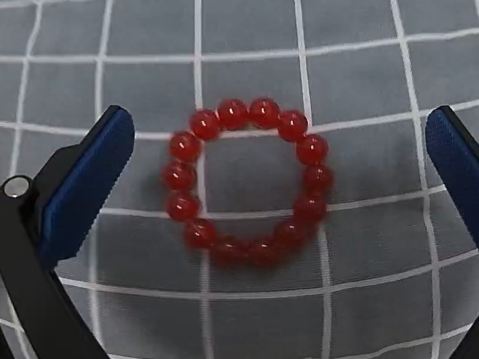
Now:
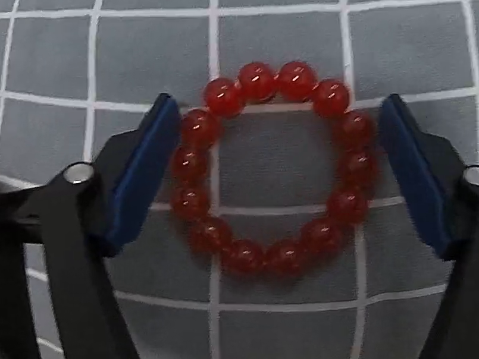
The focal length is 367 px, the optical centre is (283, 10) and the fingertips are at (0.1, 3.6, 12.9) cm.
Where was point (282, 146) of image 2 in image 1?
[255, 163]
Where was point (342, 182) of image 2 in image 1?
[305, 190]
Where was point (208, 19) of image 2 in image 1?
[193, 64]
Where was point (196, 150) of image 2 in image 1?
[183, 166]
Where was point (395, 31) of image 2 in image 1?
[345, 69]
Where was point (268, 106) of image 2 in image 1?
[242, 132]
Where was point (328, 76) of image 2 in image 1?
[290, 107]
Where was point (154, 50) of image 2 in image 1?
[150, 89]
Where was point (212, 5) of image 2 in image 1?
[196, 52]
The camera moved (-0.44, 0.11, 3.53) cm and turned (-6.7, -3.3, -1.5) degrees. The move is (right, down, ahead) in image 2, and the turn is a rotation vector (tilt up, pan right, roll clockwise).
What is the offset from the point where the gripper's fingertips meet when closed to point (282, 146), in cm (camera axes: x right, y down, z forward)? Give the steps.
In image 1: (255, 163)
Lens distortion: too large to triangulate
Estimated depth ≈ 12.0 cm
Right of the camera ≈ 0.0 cm
Down from the camera ≈ 4.7 cm
From the fingertips = (right, down, depth) - fingertips = (0.0, 4.7, 12.0) - (0.1, 3.6, 12.9) = (-0.1, 1.1, -0.9) cm
Would the fingertips close on that exact spot? yes
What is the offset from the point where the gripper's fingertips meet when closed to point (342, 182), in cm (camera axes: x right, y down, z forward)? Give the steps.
In image 1: (305, 190)
Lens distortion: too large to triangulate
Estimated depth ≈ 11.3 cm
Right of the camera ≈ 2.0 cm
Down from the camera ≈ 5.8 cm
From the fingertips = (right, down, depth) - fingertips = (2.0, 5.8, 11.3) - (0.1, 3.6, 12.9) = (1.9, 2.2, -1.6) cm
Would the fingertips close on that exact spot? maybe
